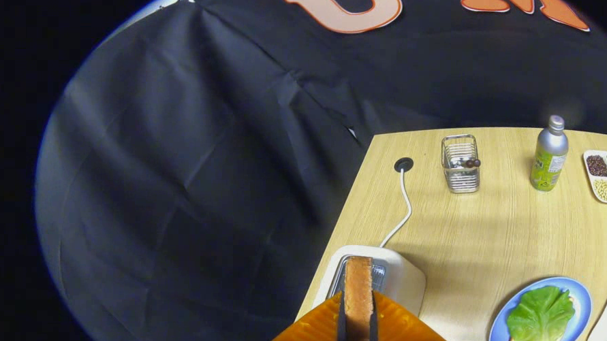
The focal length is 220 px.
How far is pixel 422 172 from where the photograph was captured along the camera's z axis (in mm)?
507

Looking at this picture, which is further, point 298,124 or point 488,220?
point 298,124

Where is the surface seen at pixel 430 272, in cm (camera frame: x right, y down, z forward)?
(23.2, 21.8, 32.6)

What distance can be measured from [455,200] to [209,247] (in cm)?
75.9

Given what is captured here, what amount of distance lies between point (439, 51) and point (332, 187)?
0.748 metres

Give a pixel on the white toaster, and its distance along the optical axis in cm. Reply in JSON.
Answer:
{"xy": [402, 279], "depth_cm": 22.4}

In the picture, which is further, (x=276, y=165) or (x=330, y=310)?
(x=276, y=165)

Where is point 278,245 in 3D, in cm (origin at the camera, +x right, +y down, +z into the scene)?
(-10.7, 32.8, 82.9)

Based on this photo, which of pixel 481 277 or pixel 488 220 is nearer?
pixel 481 277

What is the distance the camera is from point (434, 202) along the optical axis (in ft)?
1.400

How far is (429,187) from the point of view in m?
0.464

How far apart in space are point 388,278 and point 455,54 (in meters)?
0.628

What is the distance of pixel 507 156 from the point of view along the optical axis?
36.0cm

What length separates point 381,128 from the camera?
3.060 ft

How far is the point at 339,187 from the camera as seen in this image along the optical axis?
1.003m

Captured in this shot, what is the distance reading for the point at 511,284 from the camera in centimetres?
19.9

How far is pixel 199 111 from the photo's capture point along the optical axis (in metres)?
0.722

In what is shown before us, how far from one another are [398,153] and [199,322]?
37.07 inches
